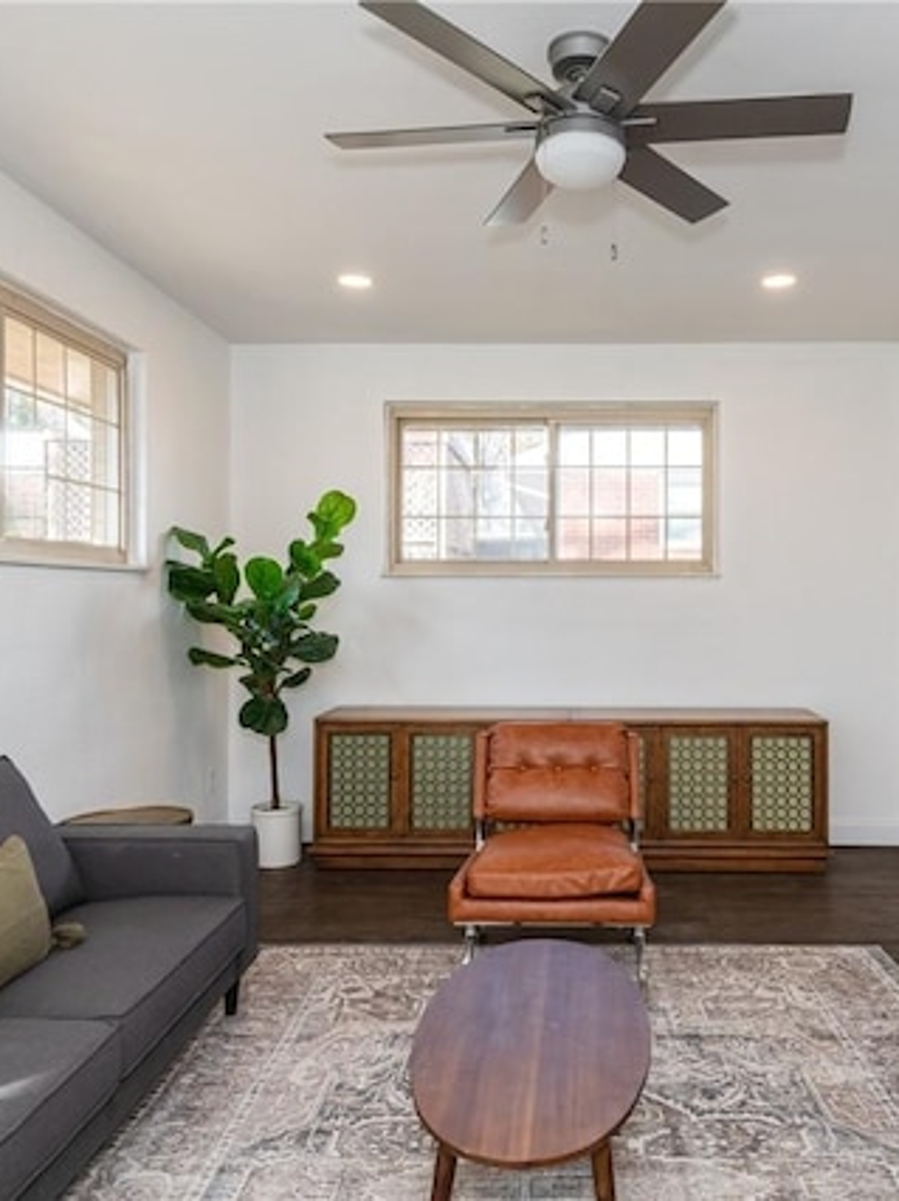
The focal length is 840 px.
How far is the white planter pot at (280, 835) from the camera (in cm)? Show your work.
Edges: (280, 803), (280, 870)
True span ≈ 34.8 cm
Apparent span = 870 − 803 = 67 px
Distance from the camera = focal length × true span / apparent span = 840 × 34.8 / 67 = 436.3 cm
